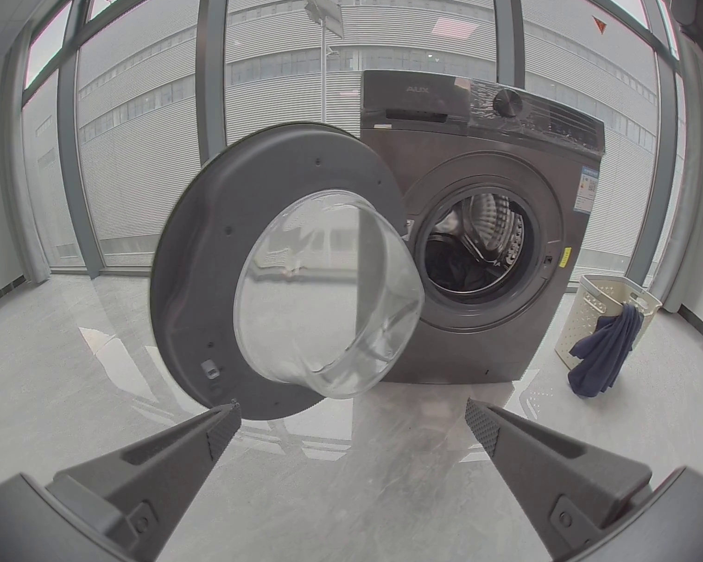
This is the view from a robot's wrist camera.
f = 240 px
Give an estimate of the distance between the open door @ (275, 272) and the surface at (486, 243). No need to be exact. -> 0.75 m
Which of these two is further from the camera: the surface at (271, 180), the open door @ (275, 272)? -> The open door @ (275, 272)
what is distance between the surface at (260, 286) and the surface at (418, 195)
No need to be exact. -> 0.39 m
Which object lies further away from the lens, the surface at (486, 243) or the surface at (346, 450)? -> The surface at (486, 243)
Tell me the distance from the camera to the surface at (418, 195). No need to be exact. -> 0.49 m
